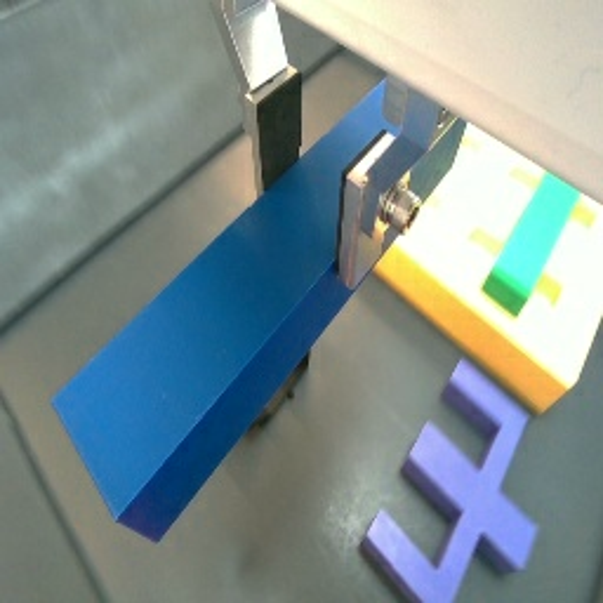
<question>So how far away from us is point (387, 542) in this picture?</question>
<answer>About 28.3 cm.</answer>
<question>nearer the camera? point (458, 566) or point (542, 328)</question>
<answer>Point (458, 566).</answer>
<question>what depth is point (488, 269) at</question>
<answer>About 36.7 cm.</answer>
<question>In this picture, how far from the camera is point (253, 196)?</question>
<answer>About 48.6 cm.</answer>
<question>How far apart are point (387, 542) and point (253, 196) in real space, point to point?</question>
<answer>About 34.2 cm.</answer>
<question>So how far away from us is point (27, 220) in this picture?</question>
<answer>About 40.4 cm.</answer>
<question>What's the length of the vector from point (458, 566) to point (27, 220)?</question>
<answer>About 49.1 cm.</answer>
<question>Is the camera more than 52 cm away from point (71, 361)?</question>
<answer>No.</answer>
